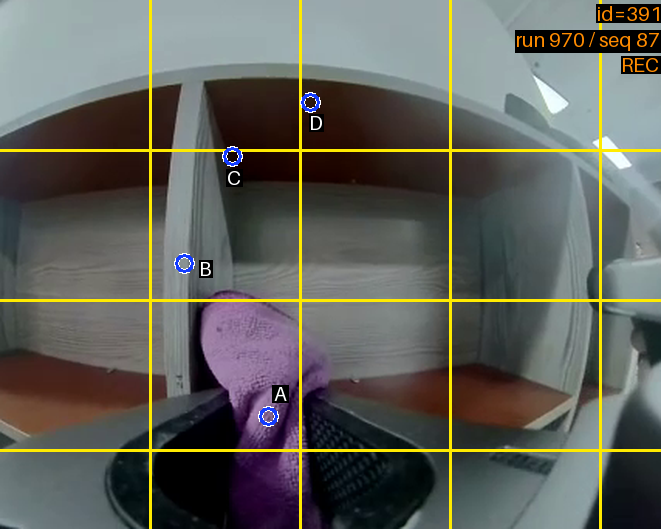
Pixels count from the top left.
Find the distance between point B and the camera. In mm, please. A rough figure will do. 83mm
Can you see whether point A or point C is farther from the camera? point C
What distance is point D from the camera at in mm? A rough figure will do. 121mm
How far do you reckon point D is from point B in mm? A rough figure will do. 113mm
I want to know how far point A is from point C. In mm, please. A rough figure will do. 182mm
